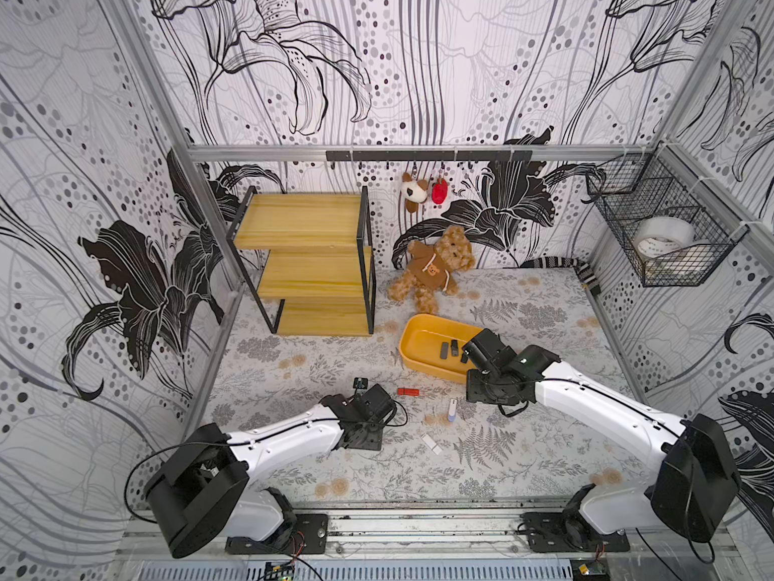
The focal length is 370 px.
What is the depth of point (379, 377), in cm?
99.3
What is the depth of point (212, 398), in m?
0.962
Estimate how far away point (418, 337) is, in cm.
107.1
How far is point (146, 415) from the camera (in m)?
0.827
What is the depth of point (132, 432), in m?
0.787
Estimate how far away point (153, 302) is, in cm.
83.8
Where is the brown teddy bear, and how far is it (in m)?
(434, 269), 1.122 m
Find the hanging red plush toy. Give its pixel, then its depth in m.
(440, 189), 0.959 m
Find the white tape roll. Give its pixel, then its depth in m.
(654, 237), 0.794 m
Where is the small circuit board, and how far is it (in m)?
(286, 573), 0.740 m
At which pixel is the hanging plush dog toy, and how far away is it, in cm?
(415, 192), 96.3 cm
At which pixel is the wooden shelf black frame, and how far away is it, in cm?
(308, 262), 102.3 cm
